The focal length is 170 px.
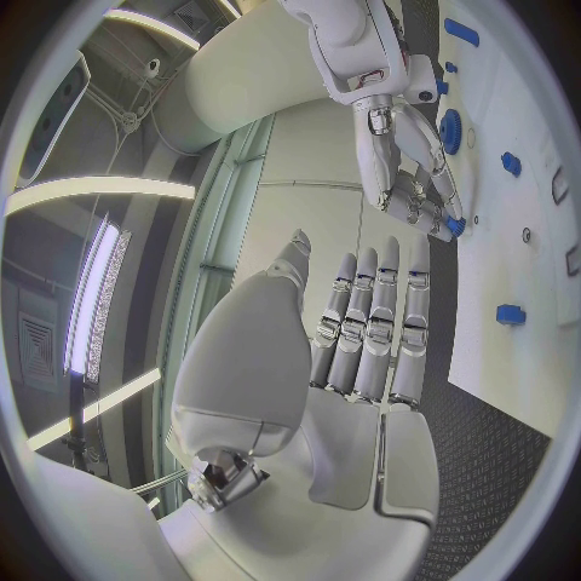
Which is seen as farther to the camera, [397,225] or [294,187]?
[294,187]

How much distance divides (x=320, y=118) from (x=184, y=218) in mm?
1406

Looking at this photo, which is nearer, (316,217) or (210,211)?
(316,217)

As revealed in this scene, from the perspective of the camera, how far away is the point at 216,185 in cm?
152.2

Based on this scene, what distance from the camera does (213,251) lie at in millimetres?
1698

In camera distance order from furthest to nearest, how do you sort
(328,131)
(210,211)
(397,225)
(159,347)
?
(210,211), (159,347), (328,131), (397,225)

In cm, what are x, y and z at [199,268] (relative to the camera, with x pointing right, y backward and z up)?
(-102.3, -164.4, 21.7)

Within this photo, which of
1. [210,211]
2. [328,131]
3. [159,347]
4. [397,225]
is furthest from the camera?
[210,211]

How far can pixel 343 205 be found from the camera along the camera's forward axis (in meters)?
0.927

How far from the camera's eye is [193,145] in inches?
48.83

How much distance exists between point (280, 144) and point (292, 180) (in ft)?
1.166

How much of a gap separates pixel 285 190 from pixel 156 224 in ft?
4.335

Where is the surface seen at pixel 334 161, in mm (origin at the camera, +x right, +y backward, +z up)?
(288, -968, 714)

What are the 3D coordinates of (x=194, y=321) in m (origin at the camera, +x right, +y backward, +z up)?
(-1.105, -1.668, -0.259)

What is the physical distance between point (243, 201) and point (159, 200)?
0.911 meters

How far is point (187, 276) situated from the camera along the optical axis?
150.2 centimetres

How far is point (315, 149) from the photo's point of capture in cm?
102.4

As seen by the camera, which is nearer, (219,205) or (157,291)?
(157,291)

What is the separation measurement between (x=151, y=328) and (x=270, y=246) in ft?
4.604

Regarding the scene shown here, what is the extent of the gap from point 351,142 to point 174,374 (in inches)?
93.42

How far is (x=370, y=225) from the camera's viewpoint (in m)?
0.861

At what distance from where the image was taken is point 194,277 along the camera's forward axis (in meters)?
1.602

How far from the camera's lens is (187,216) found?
1.320 metres
